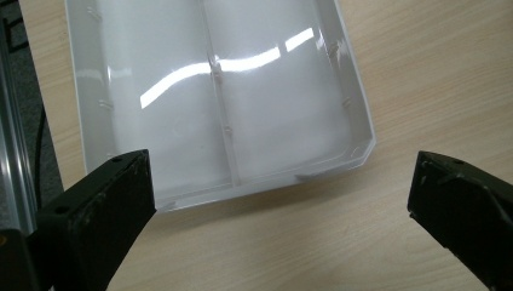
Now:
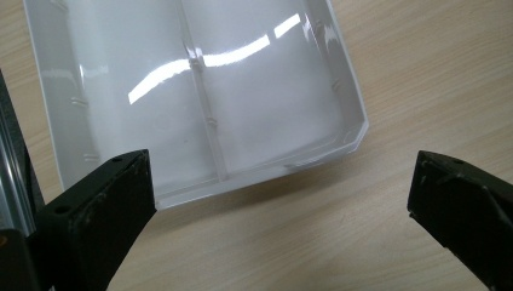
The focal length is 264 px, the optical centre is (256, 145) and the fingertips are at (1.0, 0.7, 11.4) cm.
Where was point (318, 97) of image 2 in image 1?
[329, 112]
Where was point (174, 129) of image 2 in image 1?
[191, 133]
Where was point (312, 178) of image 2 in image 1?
[320, 189]
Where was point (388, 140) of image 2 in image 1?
[394, 157]
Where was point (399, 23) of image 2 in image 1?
[409, 49]
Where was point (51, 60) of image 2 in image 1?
[84, 60]
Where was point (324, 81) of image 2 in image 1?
[335, 98]
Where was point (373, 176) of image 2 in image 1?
[377, 191]
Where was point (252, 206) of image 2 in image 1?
[261, 212]
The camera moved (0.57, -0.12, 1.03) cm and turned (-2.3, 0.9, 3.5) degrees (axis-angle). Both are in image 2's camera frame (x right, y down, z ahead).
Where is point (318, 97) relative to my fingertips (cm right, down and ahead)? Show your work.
In image 1: (329, 112)
Lens distortion: small
Corrected for the turn = (329, 112) rotated by (2.3, -0.9, -3.5) degrees = (323, 97)
Parallax in x = 323 - 318 = 5 px, too small to triangulate
Estimated depth: about 16.9 cm
Right of the camera = (x - centre x) * depth / focal length = (318 - 256) * 16.9 / 264 = 4.0 cm
Down from the camera = (y - centre y) * depth / focal length = (97 - 145) * 16.9 / 264 = -3.1 cm
From the fingertips = (right, down, depth) - fingertips = (4.0, -3.1, 16.9) - (1.0, 0.7, 11.4) = (3.0, -3.8, 5.5) cm
Is that point where the fingertips would close? no
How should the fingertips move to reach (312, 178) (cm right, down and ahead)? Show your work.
In image 1: (320, 189)
Lens distortion: small
Corrected for the turn = (320, 189) rotated by (2.3, -0.9, -3.5) degrees = (318, 174)
Parallax in x = 318 - 312 = 6 px, too small to triangulate
Estimated depth: about 16.6 cm
Right of the camera = (x - centre x) * depth / focal length = (312 - 256) * 16.6 / 264 = 3.5 cm
Down from the camera = (y - centre y) * depth / focal length = (178 - 145) * 16.6 / 264 = 2.1 cm
From the fingertips = (right, down, depth) - fingertips = (3.5, 2.1, 16.6) - (1.0, 0.7, 11.4) = (2.5, 1.4, 5.2) cm
Is that point where the fingertips would close? no
